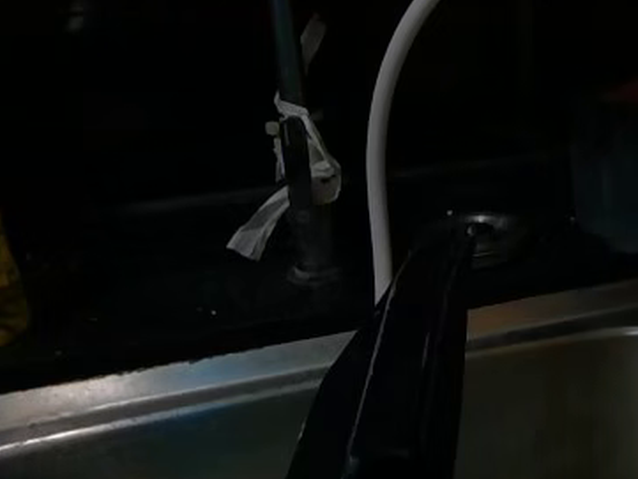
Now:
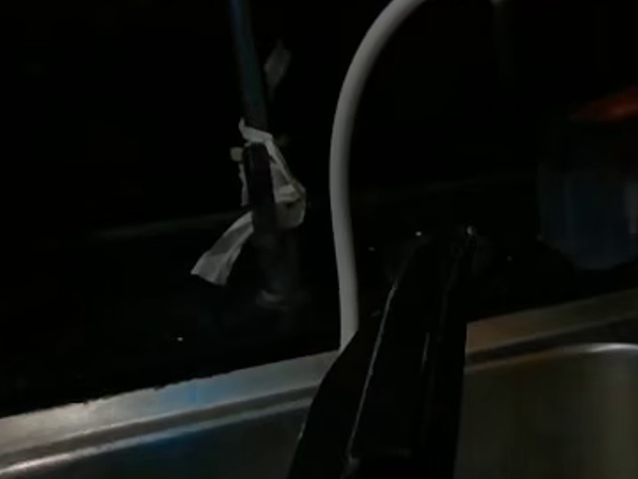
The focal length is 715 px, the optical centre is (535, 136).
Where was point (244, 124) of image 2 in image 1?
[279, 98]
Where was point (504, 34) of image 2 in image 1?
[541, 11]
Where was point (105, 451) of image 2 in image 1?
[140, 423]
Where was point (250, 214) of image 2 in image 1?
[285, 189]
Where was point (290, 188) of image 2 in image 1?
[325, 163]
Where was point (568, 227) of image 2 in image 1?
[603, 208]
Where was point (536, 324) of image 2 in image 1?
[570, 306]
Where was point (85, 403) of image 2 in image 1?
[120, 375]
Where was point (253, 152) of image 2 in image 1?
[289, 127]
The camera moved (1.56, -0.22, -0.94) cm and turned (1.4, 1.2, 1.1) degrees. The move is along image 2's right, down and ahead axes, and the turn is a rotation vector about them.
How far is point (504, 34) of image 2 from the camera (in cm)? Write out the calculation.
In image 1: (541, 11)
Lens distortion: small
With the camera's turn undone = (541, 11) rotated by (-1.4, -1.2, -1.1) degrees = (524, 29)
Shift in x = 524 − 504 = 20 px
Pixels from centre = 524 − 535 = -11 px
Depth = (focal length × move right − pixels from centre × move ahead) ÷ shift = (715 × 1.56 − (-11) × (-0.94)) ÷ 20 = (1115.4 − 10.34) ÷ 20 = 1105.06 ÷ 20 = 55.3 cm
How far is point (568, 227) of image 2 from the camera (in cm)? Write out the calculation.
In image 1: (603, 208)
Lens distortion: small
With the camera's turn undone = (603, 208) rotated by (-1.4, -1.2, -1.1) degrees = (590, 224)
Shift in x = 590 − 568 = 22 px
Pixels from centre = 590 − 535 = 55 px
Depth = (focal length × move right − pixels from centre × move ahead) ÷ shift = (715 × 1.56 − 55 × (-0.94)) ÷ 22 = (1115.4 − (-51.7)) ÷ 22 = 1167.1 ÷ 22 = 53.0 cm
